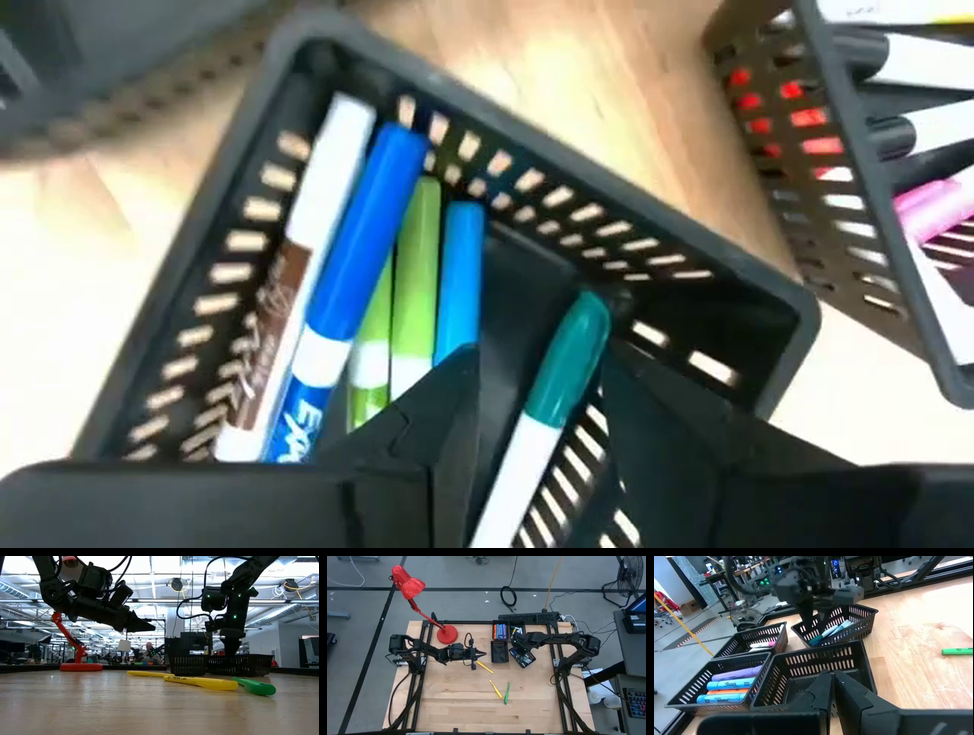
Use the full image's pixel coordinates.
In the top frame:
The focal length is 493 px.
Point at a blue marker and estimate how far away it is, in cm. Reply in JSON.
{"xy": [351, 289], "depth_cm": 10.2}
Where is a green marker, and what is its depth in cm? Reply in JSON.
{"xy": [411, 289], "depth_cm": 11.6}
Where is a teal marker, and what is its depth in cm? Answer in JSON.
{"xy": [551, 387], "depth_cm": 12.9}
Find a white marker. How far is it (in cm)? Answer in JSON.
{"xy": [289, 311], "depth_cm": 10.2}
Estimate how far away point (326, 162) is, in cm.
9.8
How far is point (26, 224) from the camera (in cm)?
12.4
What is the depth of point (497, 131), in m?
0.083
